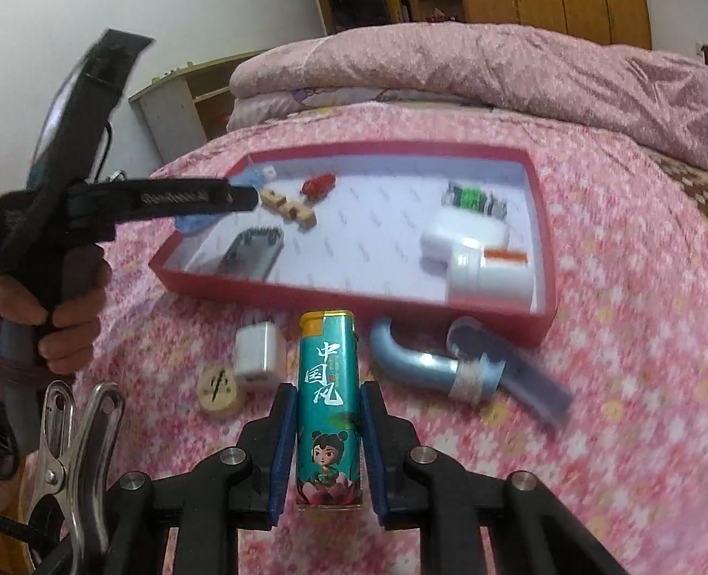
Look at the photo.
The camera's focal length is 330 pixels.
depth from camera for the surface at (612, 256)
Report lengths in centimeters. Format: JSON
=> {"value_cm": 18.2}
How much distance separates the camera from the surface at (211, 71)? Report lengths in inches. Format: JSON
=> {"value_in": 49.2}
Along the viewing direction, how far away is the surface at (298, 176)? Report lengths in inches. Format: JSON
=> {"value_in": 12.8}
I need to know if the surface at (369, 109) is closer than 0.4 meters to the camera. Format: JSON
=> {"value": false}
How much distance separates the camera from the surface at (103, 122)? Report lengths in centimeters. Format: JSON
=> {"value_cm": 10.7}
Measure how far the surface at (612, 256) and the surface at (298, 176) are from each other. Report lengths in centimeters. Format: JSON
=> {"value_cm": 29.0}
